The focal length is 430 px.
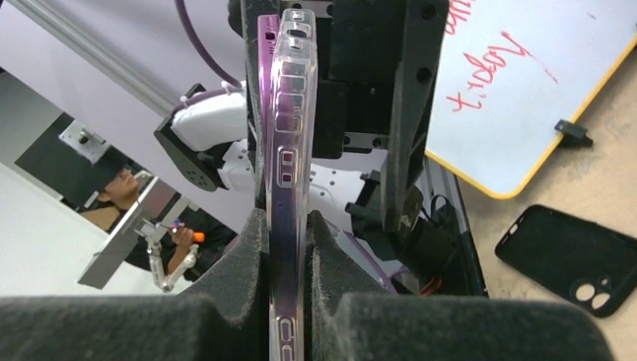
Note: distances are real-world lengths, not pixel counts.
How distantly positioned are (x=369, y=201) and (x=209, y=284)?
43.7 cm

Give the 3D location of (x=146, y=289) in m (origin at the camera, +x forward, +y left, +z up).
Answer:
(2.839, 1.168, -0.738)

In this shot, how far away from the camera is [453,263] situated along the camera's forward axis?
1.757 ft

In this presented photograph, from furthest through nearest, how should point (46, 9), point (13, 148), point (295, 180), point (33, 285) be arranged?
point (13, 148) → point (33, 285) → point (46, 9) → point (295, 180)

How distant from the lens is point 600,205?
0.436 m

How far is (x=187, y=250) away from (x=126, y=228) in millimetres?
427

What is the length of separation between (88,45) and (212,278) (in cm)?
82.4

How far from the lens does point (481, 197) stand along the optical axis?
596 millimetres

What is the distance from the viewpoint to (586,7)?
52.4 centimetres

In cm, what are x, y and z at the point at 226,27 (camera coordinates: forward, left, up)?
(72.2, 15.9, 26.3)

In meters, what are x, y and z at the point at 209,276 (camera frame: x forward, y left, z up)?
(0.087, 0.022, -0.020)

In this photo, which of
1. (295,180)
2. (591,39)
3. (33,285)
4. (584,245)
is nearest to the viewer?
(295,180)

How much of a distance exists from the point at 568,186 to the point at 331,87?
0.358 meters

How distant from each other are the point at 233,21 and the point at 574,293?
0.382 meters

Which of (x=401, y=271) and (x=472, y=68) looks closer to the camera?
(x=472, y=68)

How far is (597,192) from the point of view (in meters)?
0.448

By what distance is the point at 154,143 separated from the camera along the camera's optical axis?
1.095 metres

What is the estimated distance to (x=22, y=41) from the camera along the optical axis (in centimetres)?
97.8

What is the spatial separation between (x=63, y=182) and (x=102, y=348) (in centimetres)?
133.1

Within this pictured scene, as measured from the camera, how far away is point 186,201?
131.5 cm

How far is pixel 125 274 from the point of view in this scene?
2.826m

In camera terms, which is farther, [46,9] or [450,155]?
[46,9]
